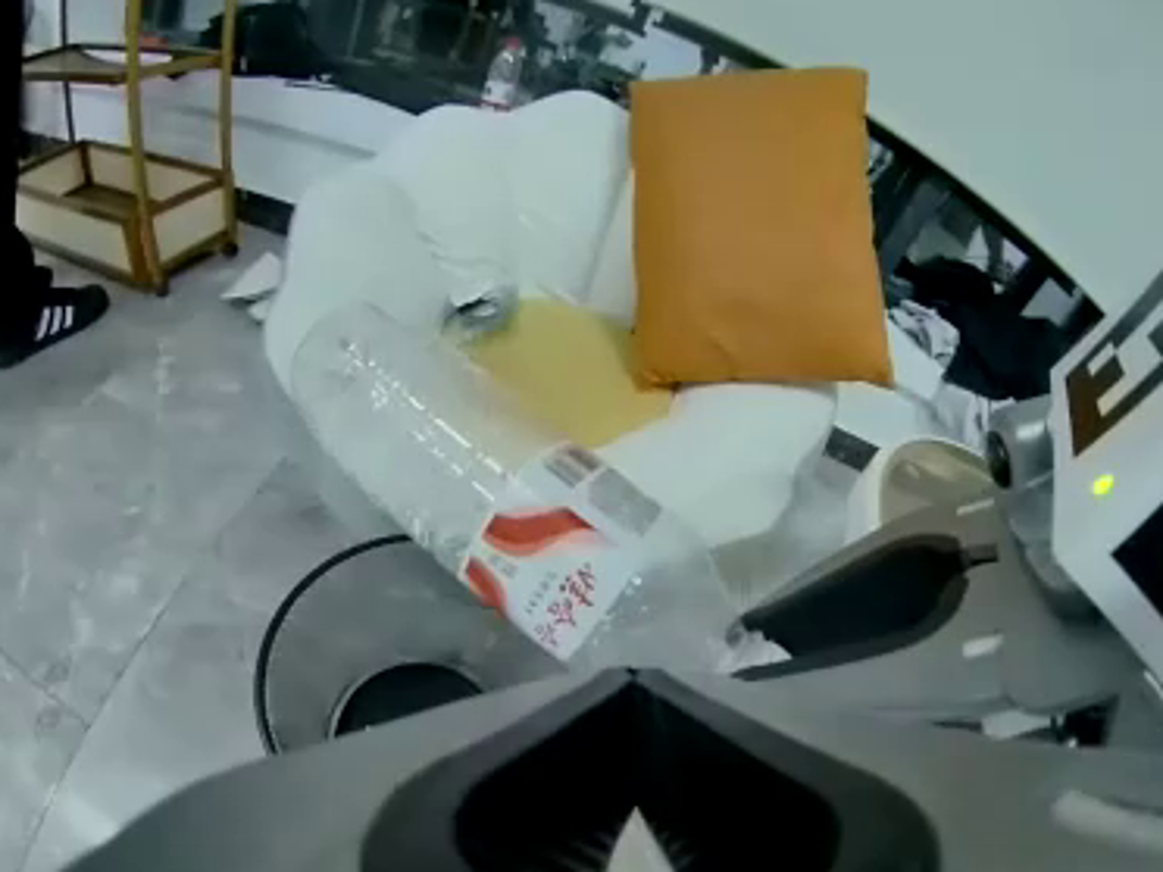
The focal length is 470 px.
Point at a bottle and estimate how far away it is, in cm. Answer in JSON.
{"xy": [579, 561], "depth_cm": 14.2}
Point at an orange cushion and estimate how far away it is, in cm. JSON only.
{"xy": [755, 239], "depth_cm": 62.5}
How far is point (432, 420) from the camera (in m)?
0.15
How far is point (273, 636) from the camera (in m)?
0.26
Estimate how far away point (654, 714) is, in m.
0.09
